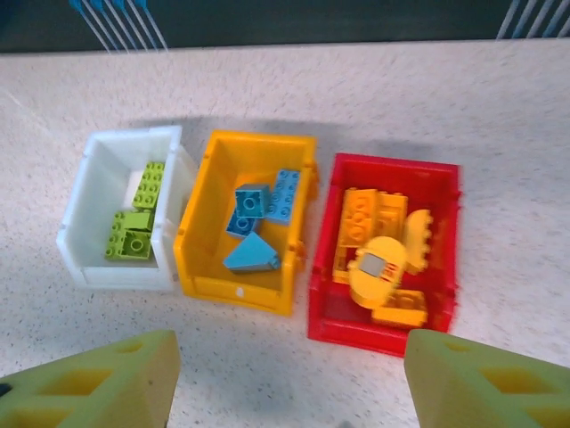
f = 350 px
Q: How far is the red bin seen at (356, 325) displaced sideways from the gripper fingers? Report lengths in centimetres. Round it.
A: 6 cm to the right.
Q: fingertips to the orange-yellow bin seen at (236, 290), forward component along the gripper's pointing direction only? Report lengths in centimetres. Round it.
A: 21 cm in the pointing direction.
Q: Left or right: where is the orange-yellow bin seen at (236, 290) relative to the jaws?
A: Left, I think.
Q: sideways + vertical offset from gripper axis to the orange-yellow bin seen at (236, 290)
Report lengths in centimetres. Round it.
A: The gripper should go 5 cm to the left and 15 cm down.
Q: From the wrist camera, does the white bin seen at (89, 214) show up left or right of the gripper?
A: I'm going with left.
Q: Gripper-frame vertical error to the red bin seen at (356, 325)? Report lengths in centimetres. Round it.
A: For the arm to point straight at the red bin seen at (356, 325), its up/down shift in gripper coordinates is 16 cm down.
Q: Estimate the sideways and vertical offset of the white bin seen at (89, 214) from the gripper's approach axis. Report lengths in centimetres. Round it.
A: To center the white bin seen at (89, 214) on the tool axis, the gripper moves 23 cm to the left and 10 cm down.
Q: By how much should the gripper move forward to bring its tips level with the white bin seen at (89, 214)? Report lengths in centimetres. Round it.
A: 30 cm ahead.
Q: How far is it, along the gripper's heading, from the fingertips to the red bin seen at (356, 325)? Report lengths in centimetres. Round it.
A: Approx. 17 cm.
